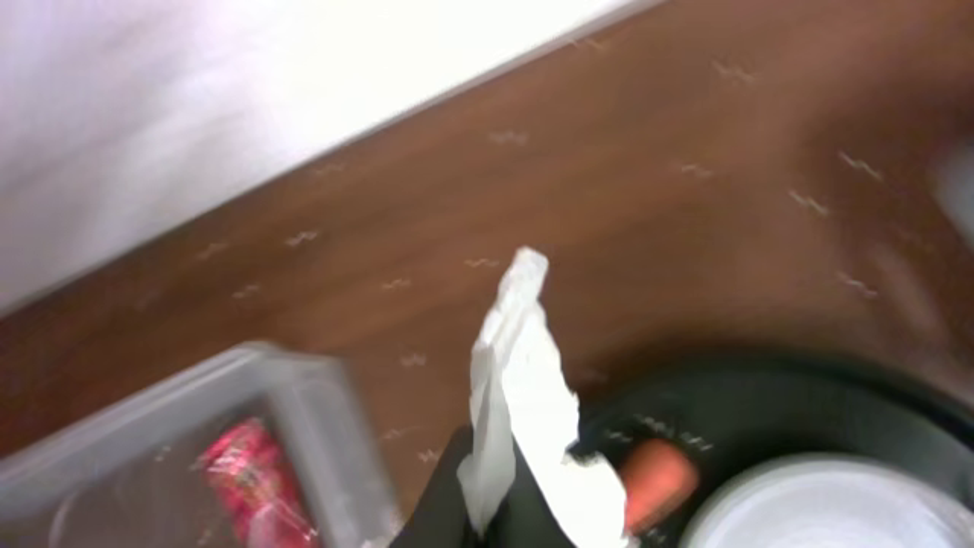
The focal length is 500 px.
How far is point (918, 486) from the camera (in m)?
0.29
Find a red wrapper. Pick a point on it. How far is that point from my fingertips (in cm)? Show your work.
Where the fingertips would meet: pixel (483, 449), depth ≈ 9.5 cm
Red wrapper: pixel (248, 472), depth ≈ 36.6 cm
Ahead = object depth - fingertip depth = 36.6 - 9.5 = 27.1 cm
Right of the fingertips ≈ -17.8 cm
Down from the fingertips ≈ 11.4 cm
Distance = √(ahead² + right² + down²) = √(27.1² + (-17.8)² + 11.4²) = 34.4 cm
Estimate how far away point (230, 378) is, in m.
0.32
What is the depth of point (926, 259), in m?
0.31
